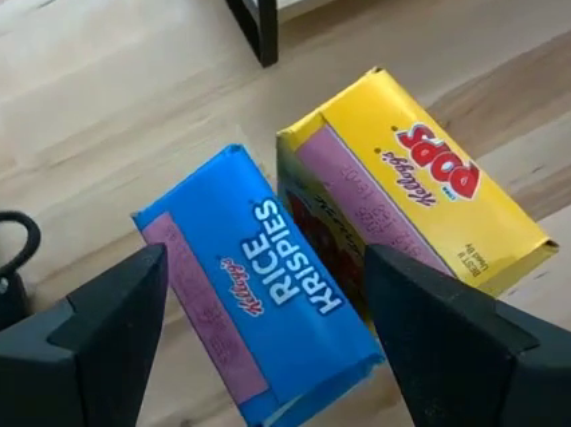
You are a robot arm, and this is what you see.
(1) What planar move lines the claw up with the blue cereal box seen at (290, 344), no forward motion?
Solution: right by 6 millimetres, down by 25 millimetres
